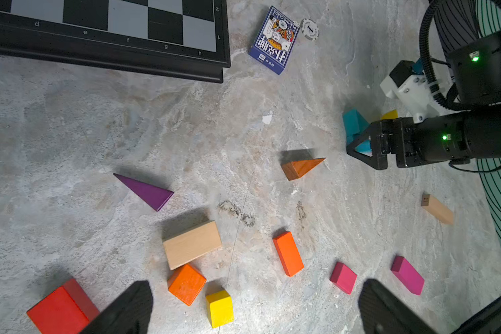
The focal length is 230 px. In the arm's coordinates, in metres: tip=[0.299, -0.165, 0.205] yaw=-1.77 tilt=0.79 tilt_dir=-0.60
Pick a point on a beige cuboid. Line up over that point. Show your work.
Beige cuboid: pixel (192, 244)
Going straight down, the gripper lands at: (197, 247)
Offset right in the image: about -0.005 m
Offset up in the image: about 0.004 m
Image right, in the arm's axes = (cos(yaw), sin(yaw)) = (cos(-1.77), sin(-1.77)) = (-0.198, -0.980)
Image up, in the arm's axes = (-sin(yaw), cos(yaw)) = (0.980, -0.198)
Move = offset right * image right + offset up * image up = -0.005 * (-0.198, -0.980) + 0.004 * (0.980, -0.198) = (0.005, 0.004) m
Target = tip + move = (0.299, -0.165) + (0.005, 0.004) = (0.304, -0.161) m
Distance to move = sqrt(0.005^2 + 0.004^2) = 0.006 m
Lined up already (within 0.02 m)? 0.006 < 0.02, so yes
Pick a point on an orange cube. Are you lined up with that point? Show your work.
Orange cube: pixel (186, 284)
Going straight down, the gripper lands at: (197, 247)
Offset right in the image: about -0.007 m
Offset up in the image: about -0.034 m
Image right, in the arm's axes = (cos(yaw), sin(yaw)) = (cos(-1.77), sin(-1.77)) = (-0.198, -0.980)
Image up, in the arm's axes = (-sin(yaw), cos(yaw)) = (0.980, -0.198)
Move = offset right * image right + offset up * image up = -0.007 * (-0.198, -0.980) + (-0.034) * (0.980, -0.198) = (-0.032, 0.014) m
Target = tip + move = (0.299, -0.165) + (-0.032, 0.014) = (0.267, -0.151) m
Distance to move = sqrt((-0.032)^2 + 0.014^2) = 0.035 m
Lined up (within 0.02 m)? 0.035 >= 0.02, so no
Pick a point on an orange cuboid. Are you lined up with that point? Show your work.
Orange cuboid: pixel (287, 252)
Going straight down, the gripper lands at: (197, 247)
Offset right in the image: about 0.124 m
Offset up in the image: about -0.012 m
Image right, in the arm's axes = (cos(yaw), sin(yaw)) = (cos(-1.77), sin(-1.77)) = (-0.198, -0.980)
Image up, in the arm's axes = (-sin(yaw), cos(yaw)) = (0.980, -0.198)
Move = offset right * image right + offset up * image up = 0.124 * (-0.198, -0.980) + (-0.012) * (0.980, -0.198) = (-0.036, -0.119) m
Target = tip + move = (0.299, -0.165) + (-0.036, -0.119) = (0.263, -0.284) m
Distance to move = sqrt((-0.036)^2 + (-0.119)^2) = 0.124 m
Lined up (within 0.02 m)? 0.124 >= 0.02, so no
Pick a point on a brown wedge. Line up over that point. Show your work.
Brown wedge: pixel (302, 168)
Going straight down, the gripper lands at: (197, 247)
Offset right in the image: about 0.139 m
Offset up in the image: about 0.094 m
Image right, in the arm's axes = (cos(yaw), sin(yaw)) = (cos(-1.77), sin(-1.77)) = (-0.198, -0.980)
Image up, in the arm's axes = (-sin(yaw), cos(yaw)) = (0.980, -0.198)
Move = offset right * image right + offset up * image up = 0.139 * (-0.198, -0.980) + 0.094 * (0.980, -0.198) = (0.065, -0.155) m
Target = tip + move = (0.299, -0.165) + (0.065, -0.155) = (0.364, -0.320) m
Distance to move = sqrt(0.065^2 + (-0.155)^2) = 0.168 m
Lined up already (within 0.02 m)? 0.168 >= 0.02, so no
